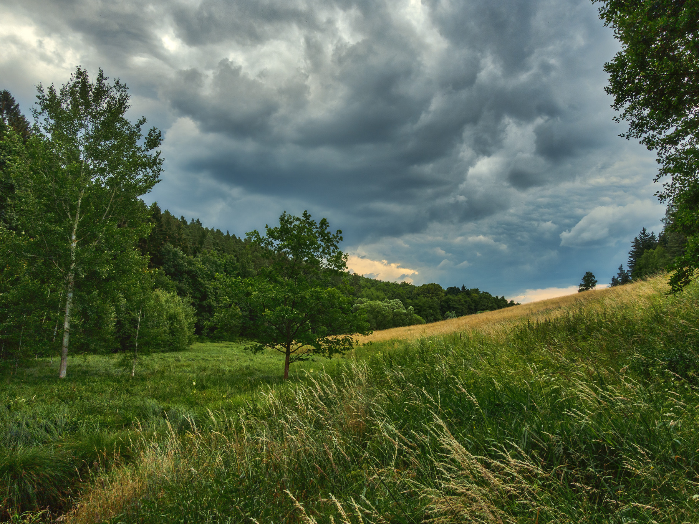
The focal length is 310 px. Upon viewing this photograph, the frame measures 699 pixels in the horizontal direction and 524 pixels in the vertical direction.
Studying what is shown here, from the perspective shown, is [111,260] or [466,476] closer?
[466,476]

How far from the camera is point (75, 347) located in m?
18.0

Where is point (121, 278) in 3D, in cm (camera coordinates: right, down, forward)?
(-1289, 95, 1859)

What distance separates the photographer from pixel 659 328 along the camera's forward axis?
300 inches

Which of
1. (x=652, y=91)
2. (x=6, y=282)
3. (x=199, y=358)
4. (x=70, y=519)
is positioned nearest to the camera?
(x=70, y=519)

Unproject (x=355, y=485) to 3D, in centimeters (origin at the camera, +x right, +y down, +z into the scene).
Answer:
(9, 275, 387)

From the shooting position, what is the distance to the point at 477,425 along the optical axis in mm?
4648

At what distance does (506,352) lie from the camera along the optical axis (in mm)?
8248

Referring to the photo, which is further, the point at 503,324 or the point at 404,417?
the point at 503,324

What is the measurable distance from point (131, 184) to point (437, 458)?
23338 millimetres

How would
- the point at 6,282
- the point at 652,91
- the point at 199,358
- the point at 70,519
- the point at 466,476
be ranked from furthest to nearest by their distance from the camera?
the point at 199,358, the point at 6,282, the point at 652,91, the point at 70,519, the point at 466,476

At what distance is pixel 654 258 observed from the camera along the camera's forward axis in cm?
5708

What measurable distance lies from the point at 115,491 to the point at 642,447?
7187 mm

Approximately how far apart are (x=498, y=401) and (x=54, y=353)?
72.8 feet

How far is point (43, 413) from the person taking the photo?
9.60 meters

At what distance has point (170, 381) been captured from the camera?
16229 millimetres

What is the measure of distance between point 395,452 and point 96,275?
66.2ft

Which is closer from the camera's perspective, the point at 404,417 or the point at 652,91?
the point at 404,417

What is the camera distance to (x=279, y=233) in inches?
591

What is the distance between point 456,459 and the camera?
352 centimetres

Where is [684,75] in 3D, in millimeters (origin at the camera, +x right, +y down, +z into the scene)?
(8500, -4711, 7567)

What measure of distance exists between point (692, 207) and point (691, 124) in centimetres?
225

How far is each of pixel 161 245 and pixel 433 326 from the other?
151ft
